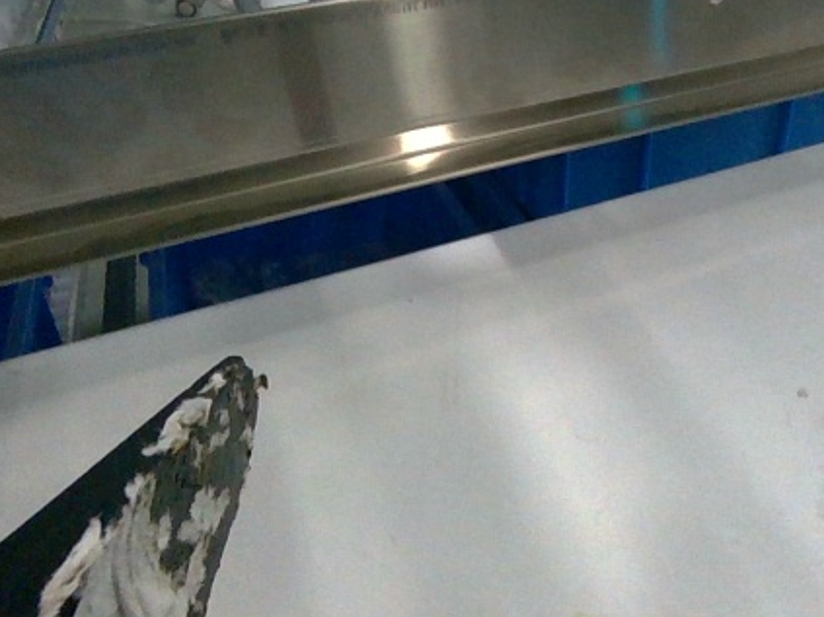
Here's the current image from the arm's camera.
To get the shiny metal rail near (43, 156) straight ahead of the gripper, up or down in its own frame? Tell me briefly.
It's down in the gripper's frame.

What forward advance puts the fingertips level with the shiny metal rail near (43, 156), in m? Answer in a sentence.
Moving straight along its axis, the tool tip reaches the level of the shiny metal rail near (43, 156) after 0.202 m.

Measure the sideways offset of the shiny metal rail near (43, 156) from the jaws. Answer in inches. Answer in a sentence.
The off-center distance of the shiny metal rail near (43, 156) from the gripper centerline is 7.6 in left.

